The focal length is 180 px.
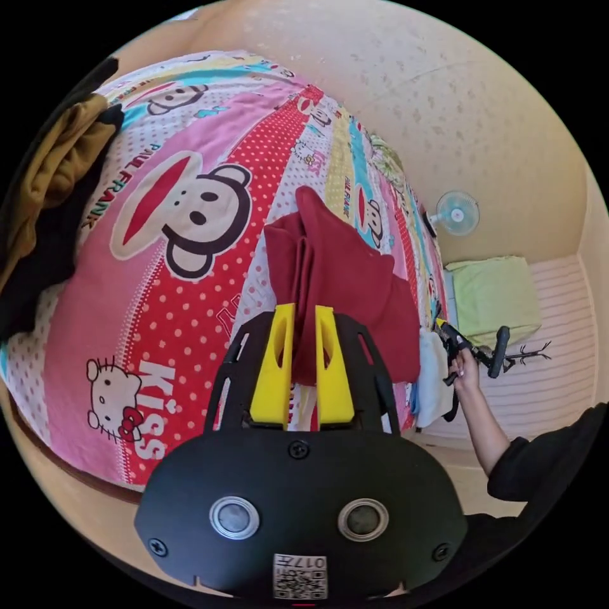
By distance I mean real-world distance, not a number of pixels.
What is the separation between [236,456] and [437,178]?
1856mm

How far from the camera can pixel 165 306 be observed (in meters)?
0.164

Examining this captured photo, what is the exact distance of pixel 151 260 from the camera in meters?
0.157

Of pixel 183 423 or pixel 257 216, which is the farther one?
pixel 257 216

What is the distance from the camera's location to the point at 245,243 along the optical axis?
0.751 ft

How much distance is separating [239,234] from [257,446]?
0.808 feet

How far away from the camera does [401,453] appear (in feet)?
0.140

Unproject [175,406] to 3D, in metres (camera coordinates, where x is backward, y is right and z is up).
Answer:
(-0.146, -0.141, -0.103)

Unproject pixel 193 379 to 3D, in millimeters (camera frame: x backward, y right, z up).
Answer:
(-166, -124, -75)

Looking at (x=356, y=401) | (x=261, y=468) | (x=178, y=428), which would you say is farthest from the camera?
(x=178, y=428)

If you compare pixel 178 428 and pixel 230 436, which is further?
pixel 178 428

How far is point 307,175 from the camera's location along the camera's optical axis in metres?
0.322

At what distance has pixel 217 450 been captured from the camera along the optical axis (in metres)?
0.043

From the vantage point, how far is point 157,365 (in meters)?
0.146

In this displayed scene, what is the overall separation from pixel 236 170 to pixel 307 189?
0.130 m

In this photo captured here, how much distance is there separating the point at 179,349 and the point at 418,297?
2.522ft

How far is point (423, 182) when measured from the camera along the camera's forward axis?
42.04 inches

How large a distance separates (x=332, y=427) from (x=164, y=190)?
1.038 feet

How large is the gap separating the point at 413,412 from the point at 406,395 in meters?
0.102

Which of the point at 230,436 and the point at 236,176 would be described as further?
the point at 236,176

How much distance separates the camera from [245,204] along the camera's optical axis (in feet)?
0.768

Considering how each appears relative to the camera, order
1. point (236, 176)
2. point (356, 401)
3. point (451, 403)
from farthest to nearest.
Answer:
point (451, 403), point (236, 176), point (356, 401)

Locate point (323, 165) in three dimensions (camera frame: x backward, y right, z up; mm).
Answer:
(-367, 45, 371)
